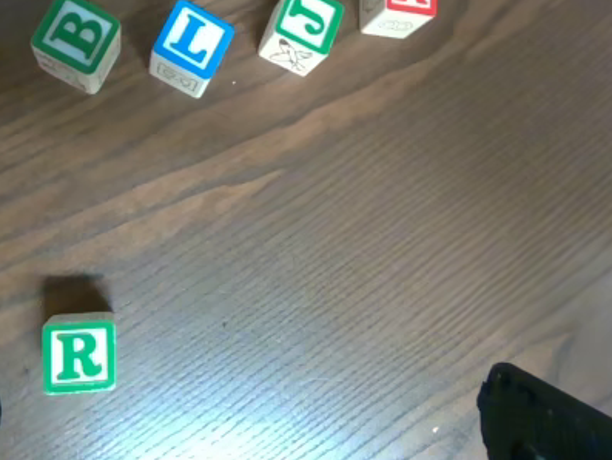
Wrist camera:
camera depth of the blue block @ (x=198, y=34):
23.5cm
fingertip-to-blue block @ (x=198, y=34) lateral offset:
Left: 1.7cm
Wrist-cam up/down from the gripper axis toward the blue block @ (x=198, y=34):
Up
